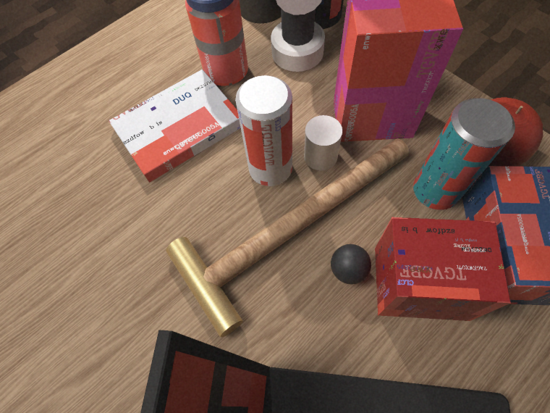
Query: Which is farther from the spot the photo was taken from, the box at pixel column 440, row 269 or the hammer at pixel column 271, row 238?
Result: As for the box at pixel column 440, row 269 and the hammer at pixel column 271, row 238, the farther away is the hammer.
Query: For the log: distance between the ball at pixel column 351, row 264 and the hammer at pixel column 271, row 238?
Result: The direct distance between the ball at pixel column 351, row 264 and the hammer at pixel column 271, row 238 works out to 9 centimeters.
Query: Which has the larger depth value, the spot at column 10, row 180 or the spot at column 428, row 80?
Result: When the spot at column 10, row 180 and the spot at column 428, row 80 are compared by camera distance, the farther is the spot at column 10, row 180.
